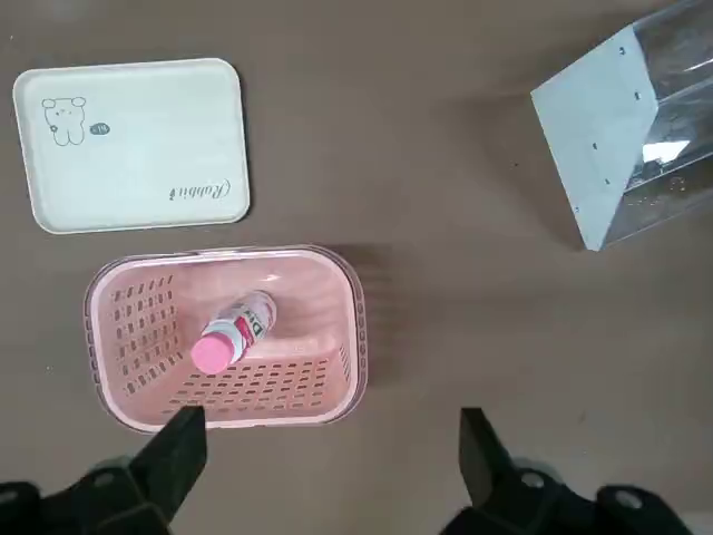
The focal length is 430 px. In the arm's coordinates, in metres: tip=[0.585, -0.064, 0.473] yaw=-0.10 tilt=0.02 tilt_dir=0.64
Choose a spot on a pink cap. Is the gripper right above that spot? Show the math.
Pink cap: at (212, 353)
Spot straight below the gripper: (351, 290)
Error right in the image ≈ -0.140 m
Error up in the image ≈ -0.059 m
Image right, in the arm's axes = (cos(yaw), sin(yaw)) = (cos(-0.10), sin(-0.10)) = (0.995, -0.100)
Image up, in the arm's axes = (-sin(yaw), cos(yaw)) = (0.100, 0.995)
Move = error right × image right + error up × image up = -0.140 × (0.995, -0.100) + (-0.059) × (0.100, 0.995) = (-0.145, -0.045) m
New position = tip + move = (0.585, -0.064) + (-0.145, -0.045) = (0.440, -0.109) m
Distance to move = √((-0.145)² + (-0.045)²) = 0.152 m
Lined up (within 0.02 m)? 0.152 ≥ 0.02, so no
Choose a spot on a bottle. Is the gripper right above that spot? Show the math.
Bottle: at (243, 323)
Spot straight below the gripper: (351, 290)
Error right in the image ≈ -0.122 m
Error up in the image ≈ -0.041 m
Image right, in the arm's axes = (cos(yaw), sin(yaw)) = (cos(-0.10), sin(-0.10)) = (0.995, -0.100)
Image up, in the arm's axes = (-sin(yaw), cos(yaw)) = (0.100, 0.995)
Move = error right × image right + error up × image up = -0.122 × (0.995, -0.100) + (-0.041) × (0.100, 0.995) = (-0.125, -0.029) m
New position = tip + move = (0.585, -0.064) + (-0.125, -0.029) = (0.460, -0.093) m
Distance to move = √((-0.125)² + (-0.029)²) = 0.128 m
Lined up (within 0.02 m)? 0.128 ≥ 0.02, so no
